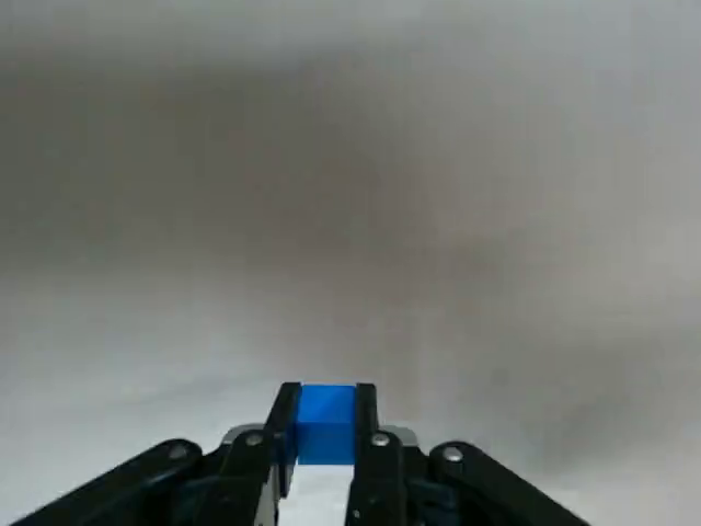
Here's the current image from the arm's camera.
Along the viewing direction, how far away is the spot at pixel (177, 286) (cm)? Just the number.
18.6

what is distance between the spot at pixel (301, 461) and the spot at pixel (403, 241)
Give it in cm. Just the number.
10.0

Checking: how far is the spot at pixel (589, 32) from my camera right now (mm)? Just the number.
163

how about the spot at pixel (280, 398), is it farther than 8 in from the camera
No

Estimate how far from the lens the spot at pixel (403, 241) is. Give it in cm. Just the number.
19.0

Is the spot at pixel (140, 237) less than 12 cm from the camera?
No

